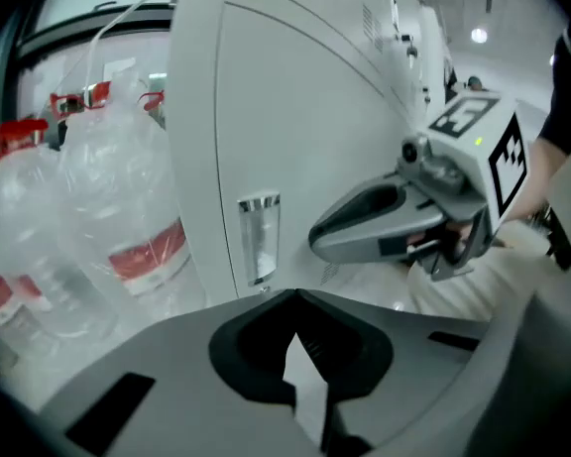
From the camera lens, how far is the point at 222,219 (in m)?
0.12

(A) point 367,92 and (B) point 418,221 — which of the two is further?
(A) point 367,92

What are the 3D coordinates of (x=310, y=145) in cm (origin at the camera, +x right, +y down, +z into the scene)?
(2.5, -8.4, 13.6)

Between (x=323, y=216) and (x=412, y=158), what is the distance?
9.7 cm

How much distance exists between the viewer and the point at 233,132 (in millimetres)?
107

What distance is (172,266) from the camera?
0.25m

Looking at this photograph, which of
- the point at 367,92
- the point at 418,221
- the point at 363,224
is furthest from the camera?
the point at 367,92

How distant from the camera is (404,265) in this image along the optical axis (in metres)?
0.52

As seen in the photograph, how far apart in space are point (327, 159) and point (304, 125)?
0.156 ft

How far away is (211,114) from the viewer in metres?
0.09

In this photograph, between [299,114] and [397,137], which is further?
[397,137]

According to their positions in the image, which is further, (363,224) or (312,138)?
(312,138)

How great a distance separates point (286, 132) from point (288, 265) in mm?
154

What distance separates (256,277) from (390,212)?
0.15 m

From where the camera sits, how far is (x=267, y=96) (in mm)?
104

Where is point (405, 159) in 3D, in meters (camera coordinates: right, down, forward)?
(0.106, -0.060, 0.101)

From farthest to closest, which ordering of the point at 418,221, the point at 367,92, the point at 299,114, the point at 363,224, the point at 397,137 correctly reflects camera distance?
1. the point at 397,137
2. the point at 367,92
3. the point at 299,114
4. the point at 363,224
5. the point at 418,221

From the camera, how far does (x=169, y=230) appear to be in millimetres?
230

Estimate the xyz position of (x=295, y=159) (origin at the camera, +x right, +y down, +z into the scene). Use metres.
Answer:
(0.010, -0.069, 0.138)

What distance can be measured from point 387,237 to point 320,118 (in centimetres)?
13.5

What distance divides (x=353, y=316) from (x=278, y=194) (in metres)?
0.12

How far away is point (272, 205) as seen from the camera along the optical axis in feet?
0.47

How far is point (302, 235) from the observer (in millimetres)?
184
